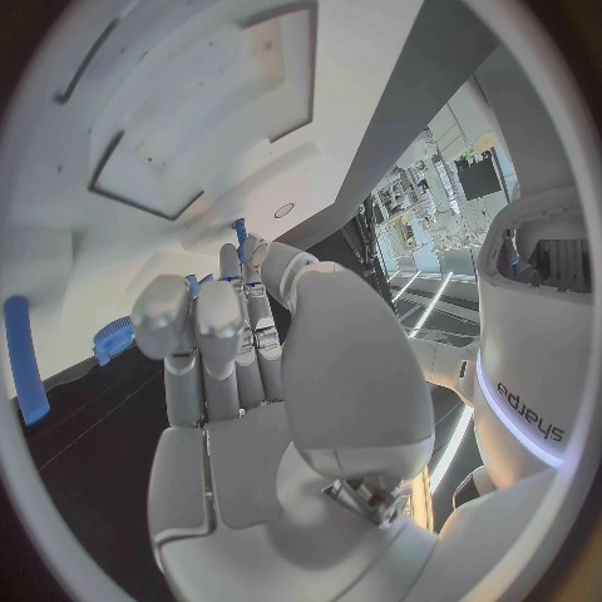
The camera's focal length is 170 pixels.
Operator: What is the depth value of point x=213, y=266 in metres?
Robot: 0.184
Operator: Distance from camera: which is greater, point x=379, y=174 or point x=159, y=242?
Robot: point x=379, y=174
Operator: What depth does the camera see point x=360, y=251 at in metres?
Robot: 0.688
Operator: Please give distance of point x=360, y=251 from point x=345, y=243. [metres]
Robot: 0.074
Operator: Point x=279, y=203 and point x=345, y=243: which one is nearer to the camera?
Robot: point x=279, y=203
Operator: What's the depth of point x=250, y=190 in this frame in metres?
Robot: 0.101
